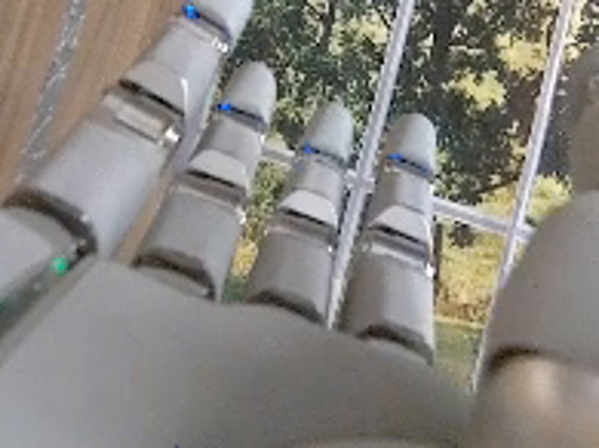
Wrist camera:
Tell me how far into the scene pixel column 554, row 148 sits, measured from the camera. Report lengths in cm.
54.5 cm
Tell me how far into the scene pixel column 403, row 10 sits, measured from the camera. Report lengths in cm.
53.2 cm
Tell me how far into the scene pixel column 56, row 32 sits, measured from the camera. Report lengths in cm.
26.4 cm
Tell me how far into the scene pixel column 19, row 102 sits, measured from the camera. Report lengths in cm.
25.2 cm
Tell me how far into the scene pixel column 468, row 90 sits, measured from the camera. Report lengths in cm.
53.8 cm
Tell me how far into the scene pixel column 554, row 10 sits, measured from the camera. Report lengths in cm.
54.3 cm
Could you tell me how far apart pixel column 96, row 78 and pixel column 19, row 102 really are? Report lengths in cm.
7.0 cm
